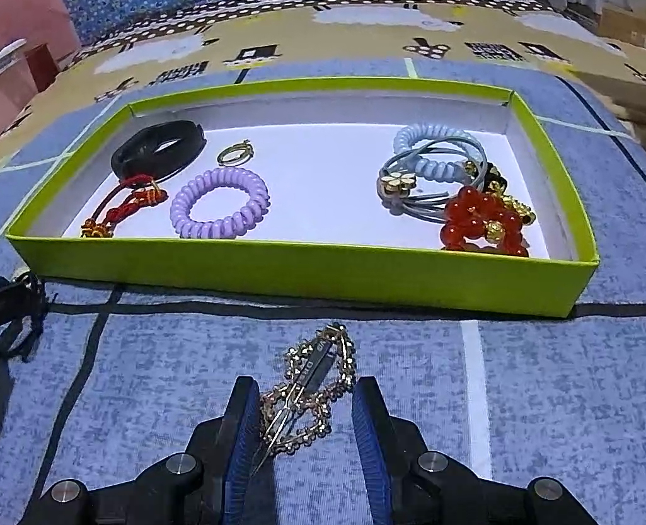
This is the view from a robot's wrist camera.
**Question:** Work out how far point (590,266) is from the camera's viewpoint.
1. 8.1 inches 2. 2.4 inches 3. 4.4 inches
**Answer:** 3

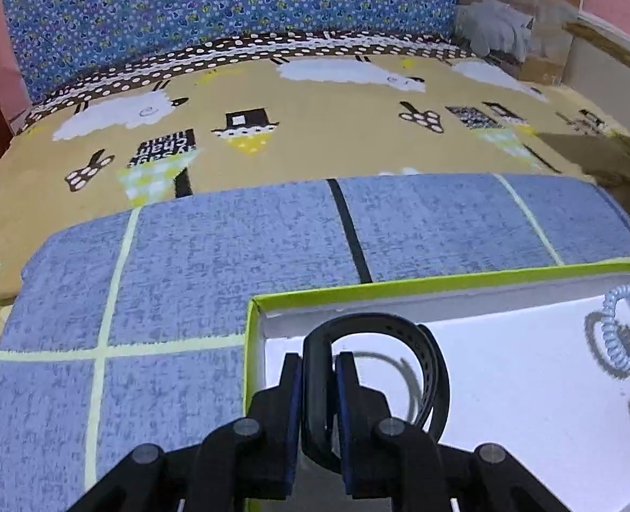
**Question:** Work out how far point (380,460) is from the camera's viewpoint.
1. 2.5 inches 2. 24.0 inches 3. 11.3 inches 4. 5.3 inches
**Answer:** 1

